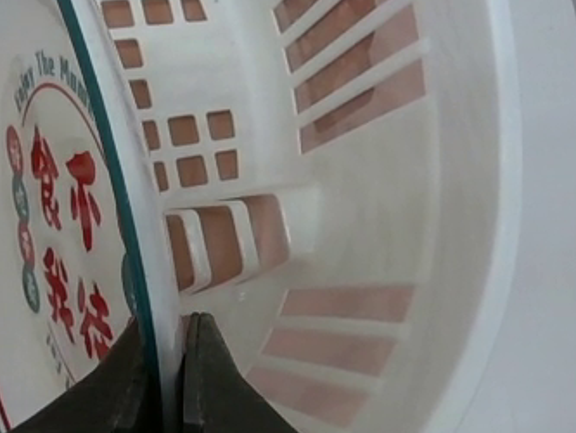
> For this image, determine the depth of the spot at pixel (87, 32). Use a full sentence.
The distance from the camera to the spot at pixel (87, 32) is 10.6 centimeters.
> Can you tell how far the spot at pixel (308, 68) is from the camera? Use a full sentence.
The spot at pixel (308, 68) sits 34.3 centimeters from the camera.
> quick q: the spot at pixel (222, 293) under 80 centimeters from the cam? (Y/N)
Y
